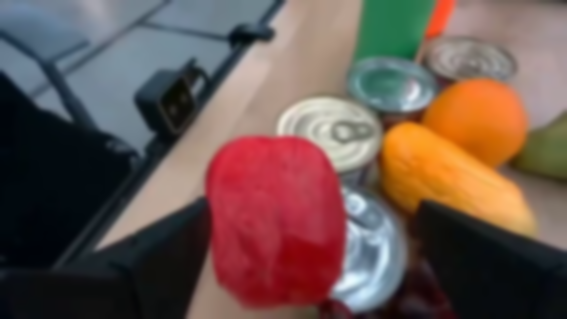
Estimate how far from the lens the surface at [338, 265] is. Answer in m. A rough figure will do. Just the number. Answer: 0.12
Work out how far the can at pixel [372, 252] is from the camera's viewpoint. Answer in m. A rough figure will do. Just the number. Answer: 0.18
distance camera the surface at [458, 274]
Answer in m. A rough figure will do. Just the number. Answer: 0.08
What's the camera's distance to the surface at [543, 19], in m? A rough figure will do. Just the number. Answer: 0.41
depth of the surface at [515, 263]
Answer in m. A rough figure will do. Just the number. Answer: 0.06
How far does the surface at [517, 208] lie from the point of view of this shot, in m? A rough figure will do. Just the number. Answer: 0.17
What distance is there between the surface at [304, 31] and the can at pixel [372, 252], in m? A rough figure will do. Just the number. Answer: 0.33
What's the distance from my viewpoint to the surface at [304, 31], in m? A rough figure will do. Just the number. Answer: 0.41
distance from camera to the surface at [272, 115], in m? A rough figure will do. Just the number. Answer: 0.30
